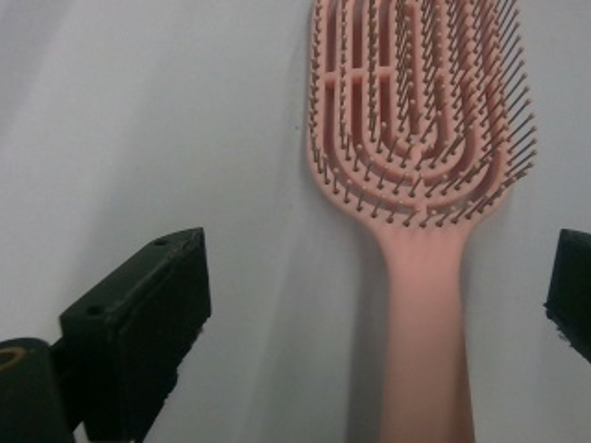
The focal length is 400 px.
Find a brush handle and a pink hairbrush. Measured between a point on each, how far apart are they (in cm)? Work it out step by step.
Brush handle: pixel (425, 401), depth ≈ 9.6 cm
Pink hairbrush: pixel (420, 131), depth ≈ 12.8 cm
Offset across the image ≈ 7.2 cm
Depth offset = 12.8 - 9.6 = 3.2 cm
Total distance = sqrt(offset across the image^2 + depth offset^2) = sqrt(7.2^2 + 3.2^2) = 7.9 cm
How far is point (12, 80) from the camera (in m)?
0.15
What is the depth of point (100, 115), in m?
0.15
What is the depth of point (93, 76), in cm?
15.1
